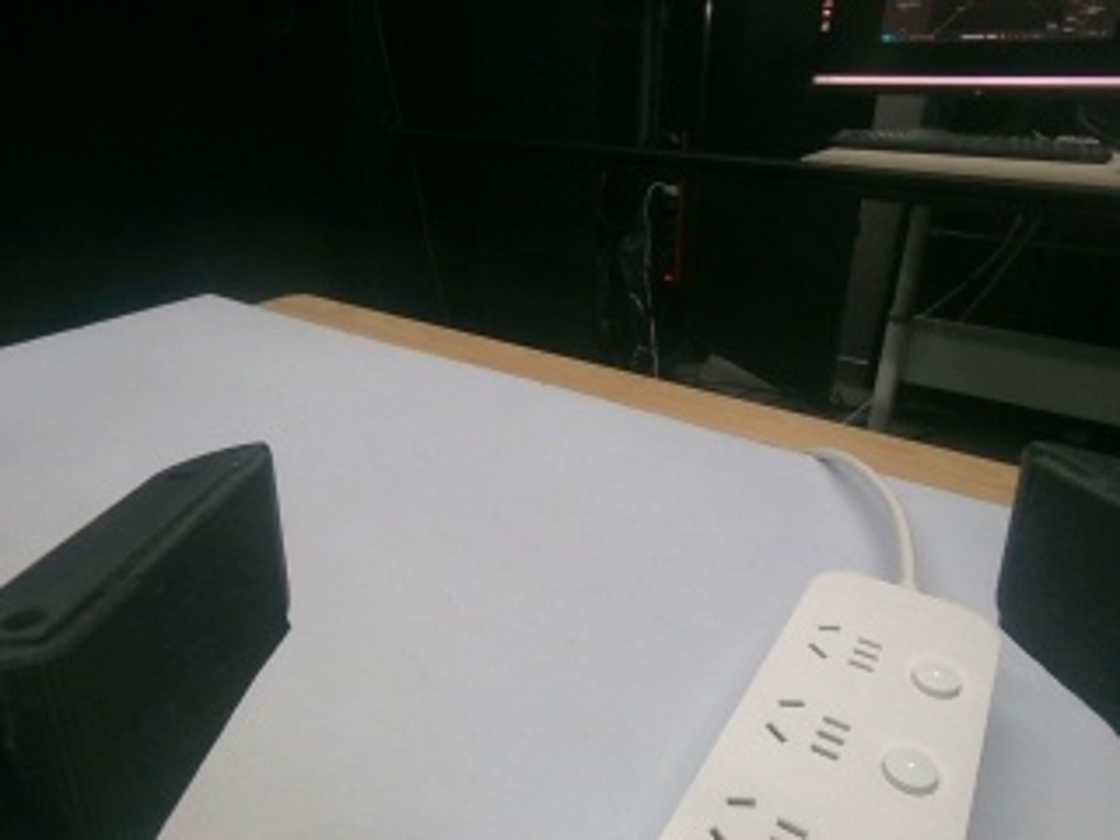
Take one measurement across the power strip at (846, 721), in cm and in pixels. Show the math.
True span ≈ 6.9 cm
Edge pixels: (743, 703), (981, 745)
Span in the image = √((981 − 743)² + (745 − 703)²) = 242 px
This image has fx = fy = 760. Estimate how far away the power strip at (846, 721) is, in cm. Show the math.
Distance from the camera = focal length × true span ÷ span in the image = 760 × 6.9 ÷ 242 = 21.7 cm
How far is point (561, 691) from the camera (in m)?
0.280
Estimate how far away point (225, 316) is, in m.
0.683
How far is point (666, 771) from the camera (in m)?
0.249
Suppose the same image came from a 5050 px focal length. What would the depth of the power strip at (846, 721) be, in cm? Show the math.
Distance from the camera = focal length × true span ÷ span in the image = 5050 × 6.9 ÷ 242 = 144.0 cm
